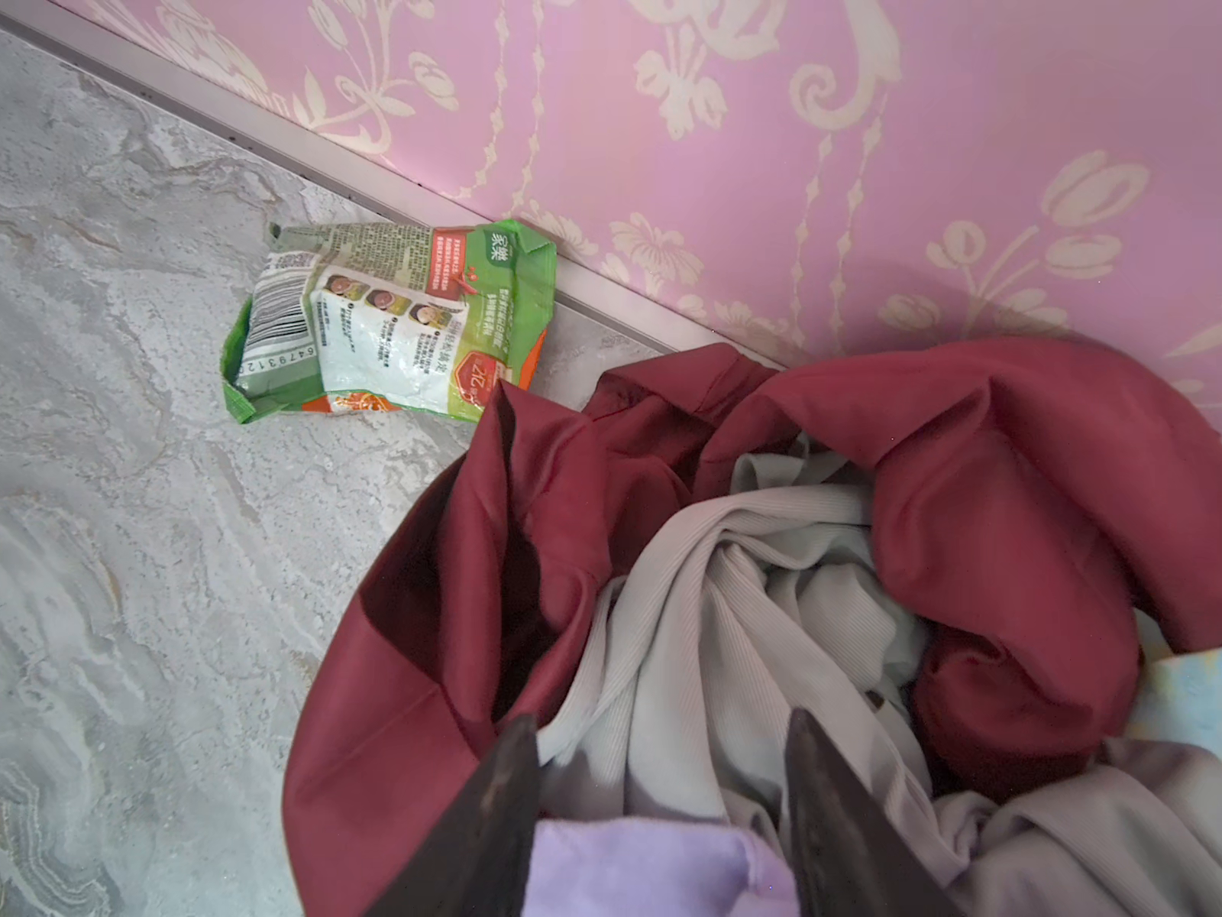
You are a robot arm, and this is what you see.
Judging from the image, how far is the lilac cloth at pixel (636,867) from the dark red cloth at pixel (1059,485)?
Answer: 15.8 centimetres
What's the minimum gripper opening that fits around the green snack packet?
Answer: 9.3 centimetres
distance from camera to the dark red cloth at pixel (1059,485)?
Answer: 15.8 centimetres
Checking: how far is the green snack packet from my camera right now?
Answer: 22.3 centimetres
